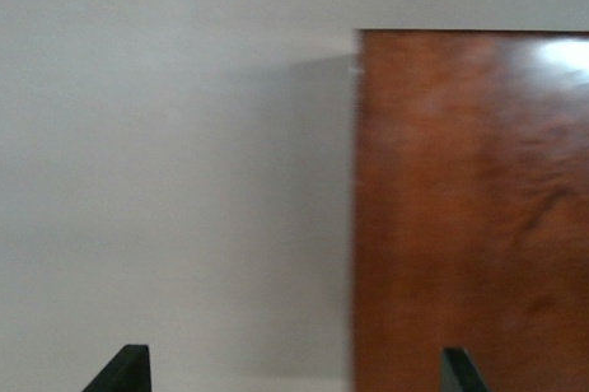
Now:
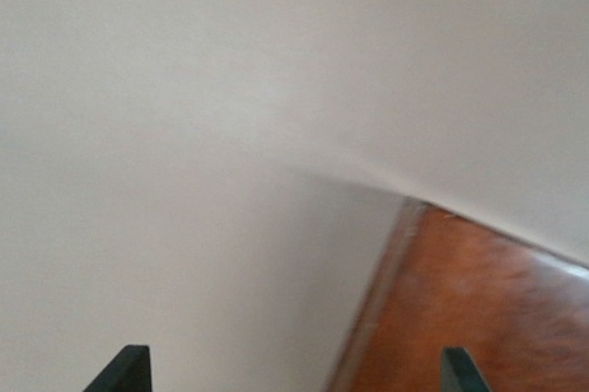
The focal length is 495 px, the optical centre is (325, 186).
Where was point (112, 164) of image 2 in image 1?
[49, 145]
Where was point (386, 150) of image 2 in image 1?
[316, 15]
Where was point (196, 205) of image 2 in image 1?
[150, 151]
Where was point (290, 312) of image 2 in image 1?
[287, 217]
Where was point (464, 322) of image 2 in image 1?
[448, 141]
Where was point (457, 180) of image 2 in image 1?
[400, 16]
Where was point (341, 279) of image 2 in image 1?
[324, 165]
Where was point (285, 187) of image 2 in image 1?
[230, 96]
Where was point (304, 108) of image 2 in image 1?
[215, 5]
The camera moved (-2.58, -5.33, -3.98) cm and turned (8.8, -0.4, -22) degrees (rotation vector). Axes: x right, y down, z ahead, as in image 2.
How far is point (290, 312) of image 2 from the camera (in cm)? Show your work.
In image 1: (287, 217)
Lens distortion: small
Without the rotation = (287, 217) rotated by (-8.8, 0.4, 22) degrees = (266, 276)
Parallax in y = 276 - 312 = -36 px
Pixels from centre = 276 - 186 = 90 px
Depth = (focal length · move down - pixels from centre · move ahead) / parallax = (495 · (-5.33) - 90 · (-3.98)) / (-36) = (-2638.35 - (-358.2)) / (-36) = -2280.15 / (-36) = 63.3 cm
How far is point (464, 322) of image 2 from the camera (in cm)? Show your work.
In image 1: (448, 141)
Lens distortion: small
Without the rotation = (448, 141) rotated by (-8.8, 0.4, 22) degrees = (446, 266)
Parallax in y = 266 - 322 = -56 px
Pixels from centre = 266 - 186 = 80 px
Depth = (focal length · move down - pixels from centre · move ahead) / parallax = (495 · (-5.33) - 80 · (-3.98)) / (-56) = (-2638.35 - (-318.4)) / (-56) = -2319.95 / (-56) = 41.4 cm
